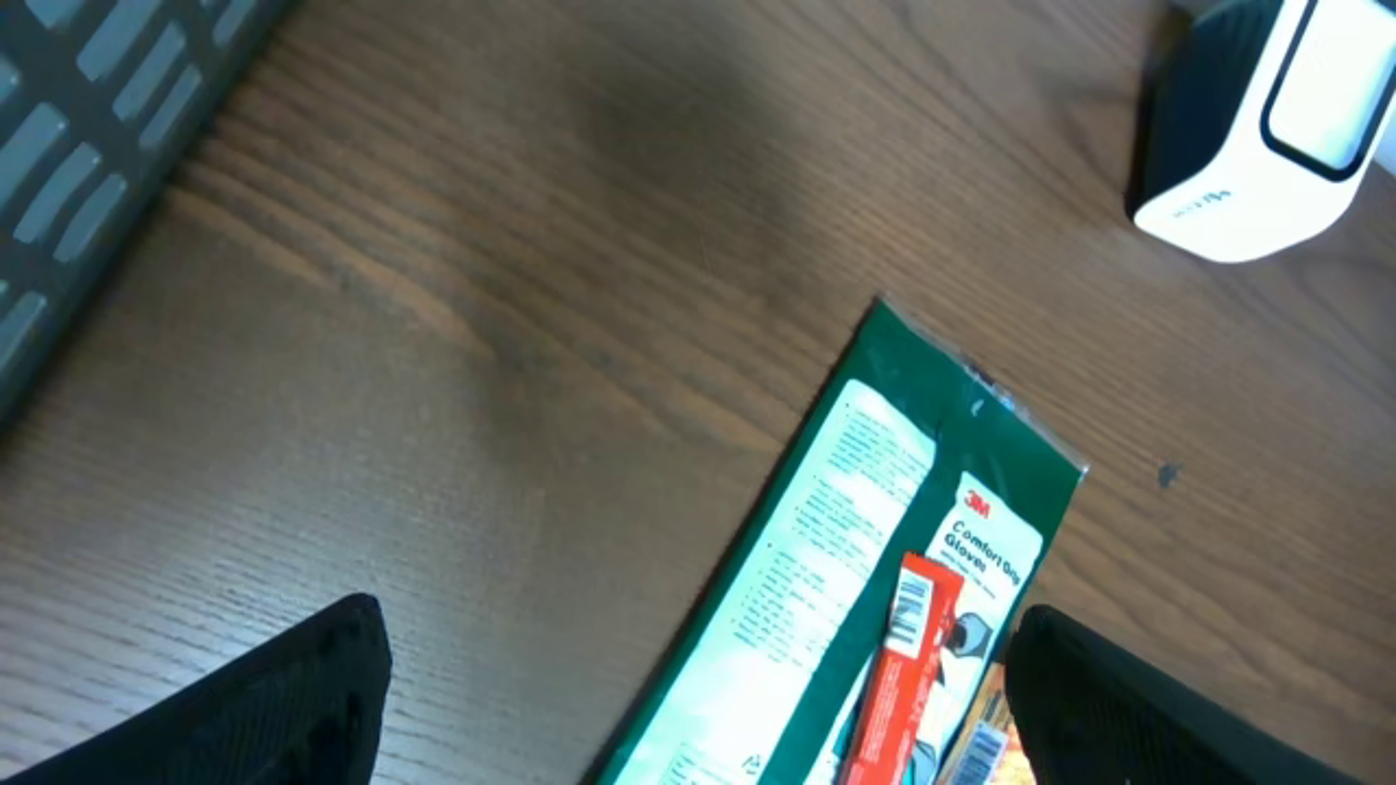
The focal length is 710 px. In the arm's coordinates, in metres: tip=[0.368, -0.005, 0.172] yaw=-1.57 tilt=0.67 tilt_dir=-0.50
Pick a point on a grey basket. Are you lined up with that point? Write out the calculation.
Grey basket: pixel (118, 68)
Going straight down, the gripper lands at: (524, 539)
Offset right in the picture ≈ -0.105 m
Offset up in the picture ≈ 0.114 m
Picture right, in the arm's axes = (cos(yaw), sin(yaw)) = (cos(-1.57), sin(-1.57)) = (0.001, -1.000)
Picture up, in the arm's axes = (-sin(yaw), cos(yaw)) = (1.000, 0.001)
Move = offset right × picture right + offset up × picture up = -0.105 × (0.001, -1.000) + 0.114 × (1.000, 0.001) = (0.114, 0.105) m
New position = tip + move = (0.368, -0.005) + (0.114, 0.105) = (0.482, 0.100) m
Length of the move = √(0.114² + 0.105²) = 0.155 m
Lined up (within 0.02 m)? 0.155 ≥ 0.02, so no
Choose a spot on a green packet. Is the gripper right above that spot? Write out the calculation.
Green packet: pixel (923, 469)
Going straight down, the gripper lands at: (524, 539)
Offset right in the picture ≈ 0.168 m
Offset up in the picture ≈ 0.028 m
Picture right, in the arm's axes = (cos(yaw), sin(yaw)) = (cos(-1.57), sin(-1.57)) = (0.001, -1.000)
Picture up, in the arm's axes = (-sin(yaw), cos(yaw)) = (1.000, 0.001)
Move = offset right × picture right + offset up × picture up = 0.168 × (0.001, -1.000) + 0.028 × (1.000, 0.001) = (0.028, -0.168) m
New position = tip + move = (0.368, -0.005) + (0.028, -0.168) = (0.396, -0.173) m
Length of the move = √(0.028² + (-0.168)²) = 0.170 m
Lined up (within 0.02 m)? 0.170 ≥ 0.02, so no
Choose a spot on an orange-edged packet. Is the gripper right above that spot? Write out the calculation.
Orange-edged packet: pixel (928, 581)
Going straight down, the gripper lands at: (524, 539)
Offset right in the picture ≈ 0.167 m
Offset up in the picture ≈ -0.020 m
Picture right, in the arm's axes = (cos(yaw), sin(yaw)) = (cos(-1.57), sin(-1.57)) = (0.001, -1.000)
Picture up, in the arm's axes = (-sin(yaw), cos(yaw)) = (1.000, 0.001)
Move = offset right × picture right + offset up × picture up = 0.167 × (0.001, -1.000) + (-0.020) × (1.000, 0.001) = (-0.020, -0.167) m
New position = tip + move = (0.368, -0.005) + (-0.020, -0.167) = (0.348, -0.172) m
Length of the move = √((-0.020)² + (-0.167)²) = 0.168 m
Lined up (within 0.02 m)? 0.168 ≥ 0.02, so no
